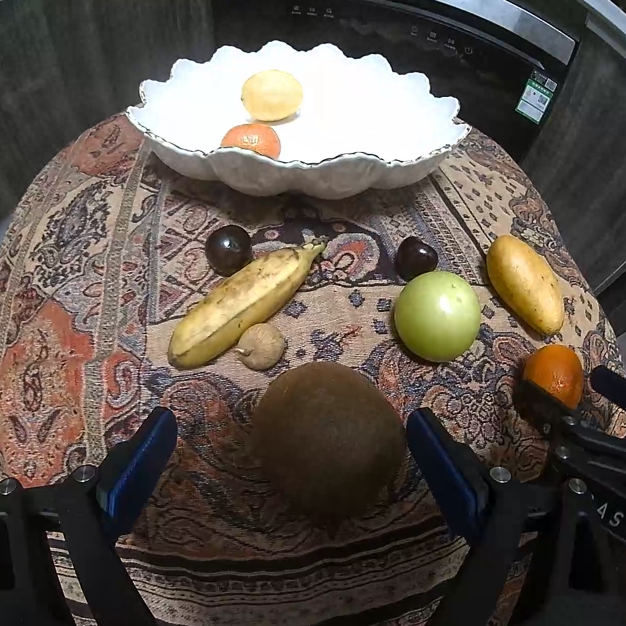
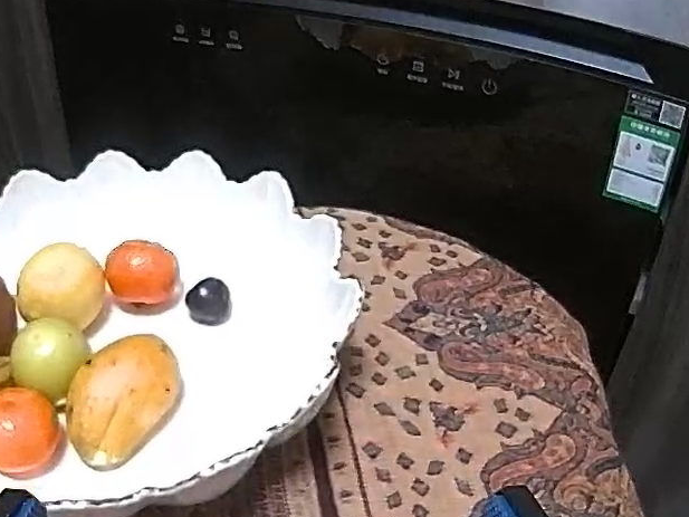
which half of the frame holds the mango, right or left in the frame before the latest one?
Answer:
Right
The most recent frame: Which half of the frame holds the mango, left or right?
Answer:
Left
